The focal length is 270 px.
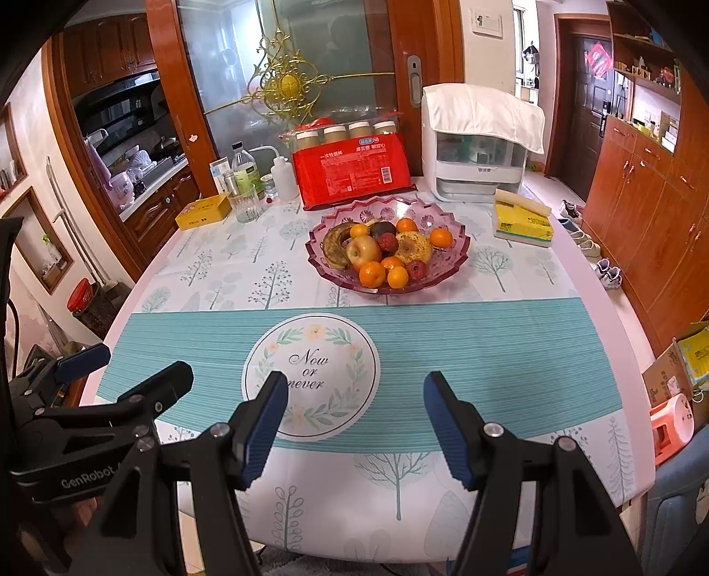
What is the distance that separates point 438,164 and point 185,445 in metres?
0.643

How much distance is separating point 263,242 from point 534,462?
62.9 cm

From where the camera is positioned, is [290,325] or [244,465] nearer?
[244,465]

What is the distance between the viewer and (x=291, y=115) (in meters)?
0.640

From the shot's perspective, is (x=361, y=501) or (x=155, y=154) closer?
(x=361, y=501)

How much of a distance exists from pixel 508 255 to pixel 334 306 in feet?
1.183

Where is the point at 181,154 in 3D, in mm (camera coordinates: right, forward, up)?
(-1400, 1586, 1206)

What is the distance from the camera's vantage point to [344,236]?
471 mm

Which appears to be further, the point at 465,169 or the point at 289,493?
the point at 465,169

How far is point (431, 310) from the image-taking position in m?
0.416

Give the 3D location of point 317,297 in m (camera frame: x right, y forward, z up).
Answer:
(-0.065, 0.461, 0.013)

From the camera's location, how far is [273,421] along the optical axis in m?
0.091

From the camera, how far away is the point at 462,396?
319mm

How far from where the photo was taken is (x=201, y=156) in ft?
2.334

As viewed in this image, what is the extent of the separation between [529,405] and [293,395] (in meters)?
0.324

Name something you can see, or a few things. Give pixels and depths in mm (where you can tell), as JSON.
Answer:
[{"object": "browned banana", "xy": [335, 246], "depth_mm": 435}, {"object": "pink scalloped glass bowl", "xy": [390, 207]}, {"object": "apple", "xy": [362, 249], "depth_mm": 422}]

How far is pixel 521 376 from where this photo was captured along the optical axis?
1.052ft

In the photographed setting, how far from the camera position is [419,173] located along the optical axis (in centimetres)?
73.6
